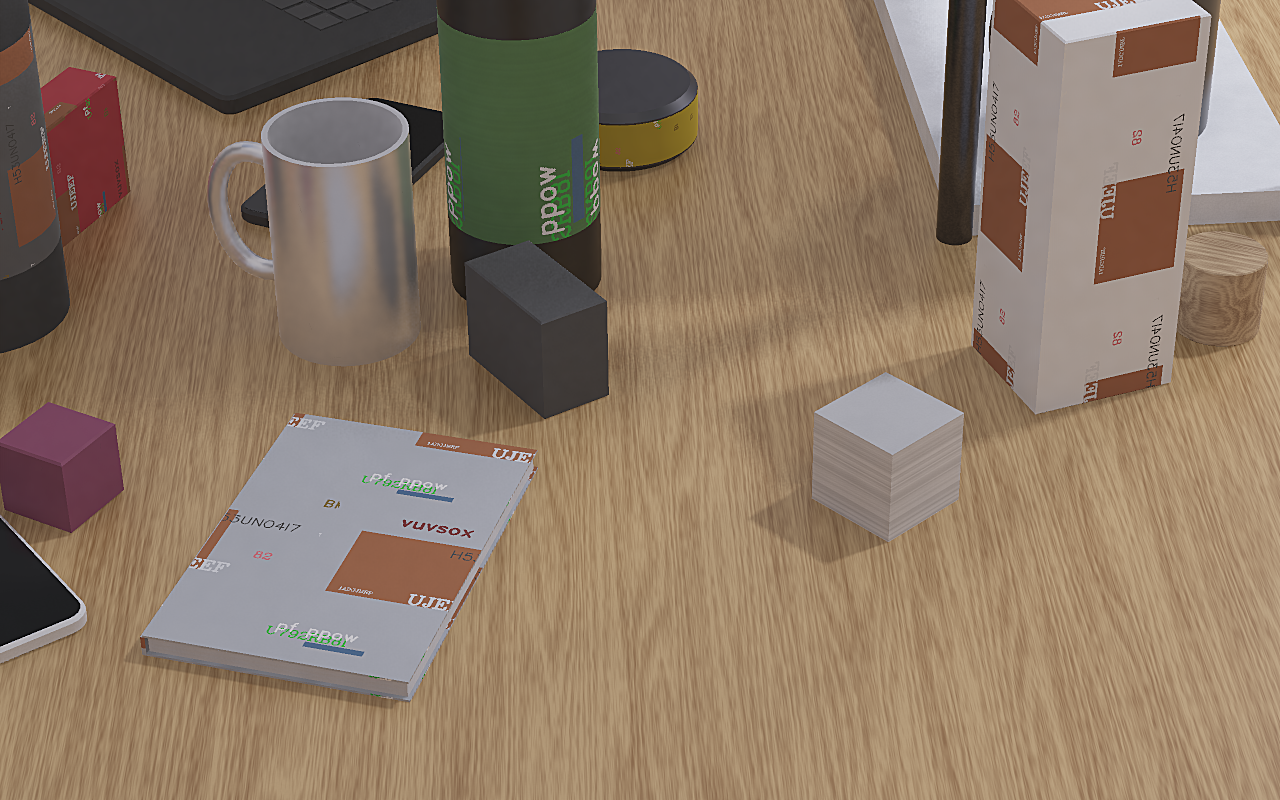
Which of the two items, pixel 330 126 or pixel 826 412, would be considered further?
pixel 330 126

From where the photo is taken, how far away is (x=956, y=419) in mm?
1241

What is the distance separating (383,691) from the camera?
3.798 feet

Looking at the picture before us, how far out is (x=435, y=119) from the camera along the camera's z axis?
61.41 inches

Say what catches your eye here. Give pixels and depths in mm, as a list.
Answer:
- box (1086, 193): 1267 mm
- cylinder (1222, 288): 1355 mm

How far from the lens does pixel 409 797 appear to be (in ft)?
3.628

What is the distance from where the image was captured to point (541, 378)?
4.310 feet

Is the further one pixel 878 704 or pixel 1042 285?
pixel 1042 285

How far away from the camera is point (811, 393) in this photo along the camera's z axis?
4.404 ft

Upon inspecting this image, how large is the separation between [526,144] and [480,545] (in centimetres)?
22.4

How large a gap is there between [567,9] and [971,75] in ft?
0.704

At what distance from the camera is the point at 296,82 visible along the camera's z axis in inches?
63.15

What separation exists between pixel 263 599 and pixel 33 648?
0.097m

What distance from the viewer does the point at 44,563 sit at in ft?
4.010

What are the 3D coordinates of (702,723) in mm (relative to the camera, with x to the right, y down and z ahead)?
(25, 130, 1141)

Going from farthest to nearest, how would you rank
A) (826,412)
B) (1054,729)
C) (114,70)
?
(114,70)
(826,412)
(1054,729)

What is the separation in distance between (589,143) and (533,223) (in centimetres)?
4.7

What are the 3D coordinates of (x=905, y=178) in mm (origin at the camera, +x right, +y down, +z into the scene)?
(142, -118, 1516)
